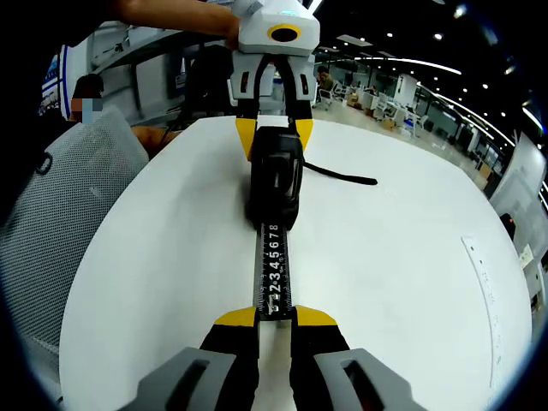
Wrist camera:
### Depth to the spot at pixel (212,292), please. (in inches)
About 5.4 in.

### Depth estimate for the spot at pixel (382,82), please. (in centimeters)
About 355.7 cm.

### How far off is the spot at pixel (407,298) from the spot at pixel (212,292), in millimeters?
About 188 mm.

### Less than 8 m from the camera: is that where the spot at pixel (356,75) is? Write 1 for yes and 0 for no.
1

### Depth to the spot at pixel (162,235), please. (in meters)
About 0.171 m.

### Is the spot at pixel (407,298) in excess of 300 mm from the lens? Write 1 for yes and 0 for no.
0

